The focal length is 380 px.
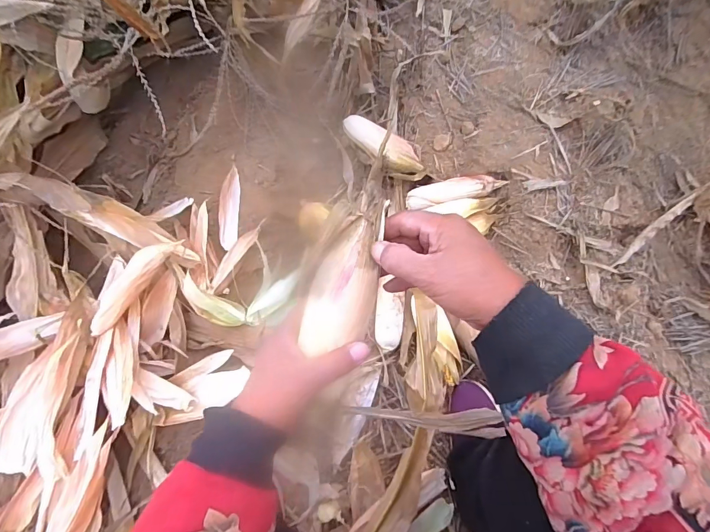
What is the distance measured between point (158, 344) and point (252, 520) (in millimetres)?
491

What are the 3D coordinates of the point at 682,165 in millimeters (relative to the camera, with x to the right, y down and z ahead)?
(725, -222, 846)

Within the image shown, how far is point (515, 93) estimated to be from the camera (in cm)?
95.1

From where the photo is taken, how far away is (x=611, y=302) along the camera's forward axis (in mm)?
689

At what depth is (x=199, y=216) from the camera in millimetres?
773

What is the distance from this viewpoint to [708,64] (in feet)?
2.979

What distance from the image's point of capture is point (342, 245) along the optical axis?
0.313m

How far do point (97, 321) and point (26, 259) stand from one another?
0.221m

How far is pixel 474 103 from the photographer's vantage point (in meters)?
0.955

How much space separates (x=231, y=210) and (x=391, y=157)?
371 mm

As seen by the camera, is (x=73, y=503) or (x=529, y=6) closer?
(x=73, y=503)

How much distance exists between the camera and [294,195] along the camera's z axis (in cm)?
84.1

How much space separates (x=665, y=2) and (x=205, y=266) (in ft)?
4.221

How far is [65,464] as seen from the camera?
57.0 cm

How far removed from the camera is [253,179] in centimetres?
85.1

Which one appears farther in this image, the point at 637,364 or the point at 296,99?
the point at 296,99

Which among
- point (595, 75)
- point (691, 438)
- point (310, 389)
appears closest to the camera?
point (691, 438)

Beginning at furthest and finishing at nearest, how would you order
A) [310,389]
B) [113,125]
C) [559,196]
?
1. [113,125]
2. [559,196]
3. [310,389]

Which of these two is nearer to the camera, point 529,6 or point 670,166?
point 670,166

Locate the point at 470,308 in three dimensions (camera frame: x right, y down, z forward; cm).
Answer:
(8.1, 2.9, 26.6)

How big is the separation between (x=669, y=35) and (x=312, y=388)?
4.129 feet

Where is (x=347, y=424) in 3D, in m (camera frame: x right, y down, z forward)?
(-0.014, 0.291, 0.701)

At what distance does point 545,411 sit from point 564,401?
15 mm
